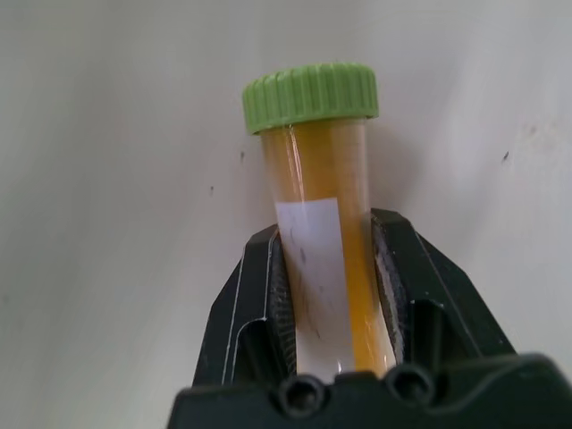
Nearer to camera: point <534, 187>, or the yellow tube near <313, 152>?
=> The yellow tube near <313, 152>
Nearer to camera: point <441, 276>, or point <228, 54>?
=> Point <441, 276>
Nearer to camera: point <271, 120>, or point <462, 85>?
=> Point <271, 120>
